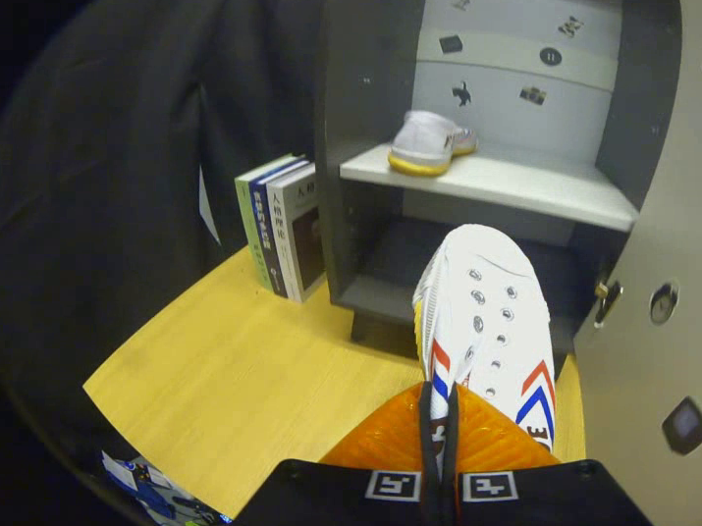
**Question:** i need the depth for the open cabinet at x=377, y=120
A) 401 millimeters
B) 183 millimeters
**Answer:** A)

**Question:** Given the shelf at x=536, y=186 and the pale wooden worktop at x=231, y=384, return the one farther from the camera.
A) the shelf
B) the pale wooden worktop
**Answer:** B)

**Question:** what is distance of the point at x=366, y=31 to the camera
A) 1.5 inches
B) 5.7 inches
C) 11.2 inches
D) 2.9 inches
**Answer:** C)

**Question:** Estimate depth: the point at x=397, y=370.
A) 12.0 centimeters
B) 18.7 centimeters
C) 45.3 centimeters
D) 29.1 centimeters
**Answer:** C)

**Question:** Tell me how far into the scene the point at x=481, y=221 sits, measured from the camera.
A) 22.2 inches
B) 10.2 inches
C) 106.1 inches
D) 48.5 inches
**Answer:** A)

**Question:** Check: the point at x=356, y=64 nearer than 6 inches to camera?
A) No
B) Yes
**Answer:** A)

